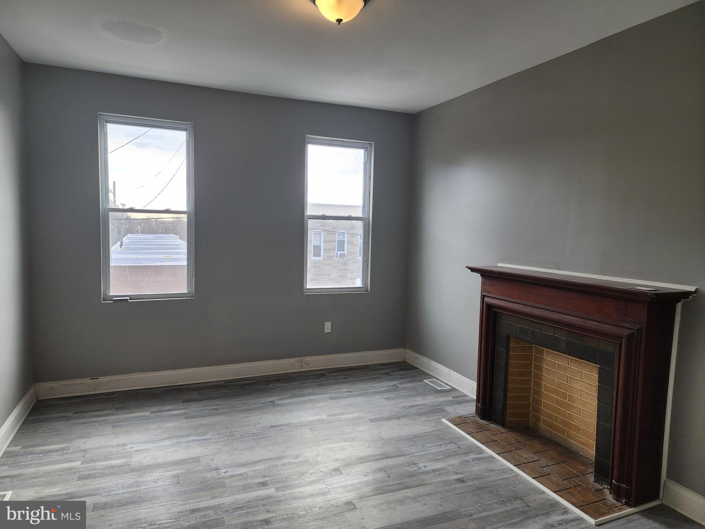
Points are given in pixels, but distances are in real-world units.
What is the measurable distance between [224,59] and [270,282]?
6.63 feet

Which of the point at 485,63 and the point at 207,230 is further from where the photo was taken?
the point at 207,230

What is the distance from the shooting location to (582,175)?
2.98 metres

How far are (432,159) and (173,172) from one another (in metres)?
2.48

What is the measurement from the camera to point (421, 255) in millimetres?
4766

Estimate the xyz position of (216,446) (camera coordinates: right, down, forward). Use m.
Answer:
(-0.90, 1.20, 2.99)

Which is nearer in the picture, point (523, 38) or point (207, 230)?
point (523, 38)

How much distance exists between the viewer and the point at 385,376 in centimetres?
448

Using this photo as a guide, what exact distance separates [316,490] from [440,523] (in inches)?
27.1

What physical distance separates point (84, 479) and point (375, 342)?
296 cm

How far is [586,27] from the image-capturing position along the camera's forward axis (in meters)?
2.65

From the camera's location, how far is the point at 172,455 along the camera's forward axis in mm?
2857

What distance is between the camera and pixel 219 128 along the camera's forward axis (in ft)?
13.5

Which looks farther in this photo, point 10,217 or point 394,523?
point 10,217

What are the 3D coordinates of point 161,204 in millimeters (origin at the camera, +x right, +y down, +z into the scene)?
(-1698, -537, 4012)

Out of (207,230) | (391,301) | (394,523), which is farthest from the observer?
(391,301)

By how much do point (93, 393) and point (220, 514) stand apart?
2184 millimetres

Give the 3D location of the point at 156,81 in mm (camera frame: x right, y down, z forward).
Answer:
(-1683, -1565, 3871)

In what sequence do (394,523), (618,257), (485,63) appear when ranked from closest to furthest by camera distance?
(394,523), (618,257), (485,63)

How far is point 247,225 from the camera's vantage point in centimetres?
429

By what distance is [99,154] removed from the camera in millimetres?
3760

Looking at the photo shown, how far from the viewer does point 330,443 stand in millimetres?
3078

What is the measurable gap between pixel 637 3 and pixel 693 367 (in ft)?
6.30
